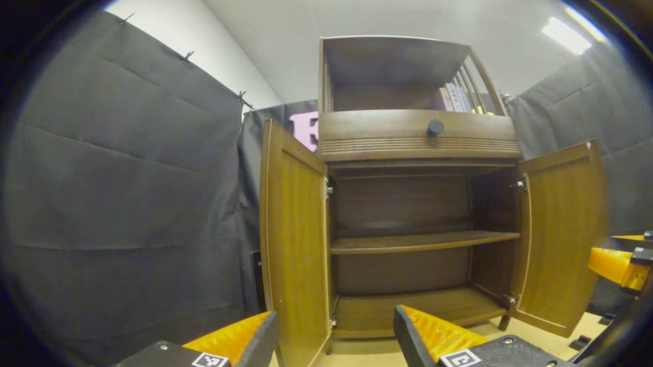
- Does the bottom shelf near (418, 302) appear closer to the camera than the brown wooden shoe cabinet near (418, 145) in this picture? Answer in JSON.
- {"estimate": false}
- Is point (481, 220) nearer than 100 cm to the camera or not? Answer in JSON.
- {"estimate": true}
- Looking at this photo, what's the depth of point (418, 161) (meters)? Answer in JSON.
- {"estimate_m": 0.564}
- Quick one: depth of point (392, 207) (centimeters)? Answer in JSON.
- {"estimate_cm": 87.7}
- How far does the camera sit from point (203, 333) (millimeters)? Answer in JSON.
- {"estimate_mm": 705}
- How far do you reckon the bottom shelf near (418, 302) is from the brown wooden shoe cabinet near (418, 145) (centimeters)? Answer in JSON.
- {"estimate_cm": 66.8}
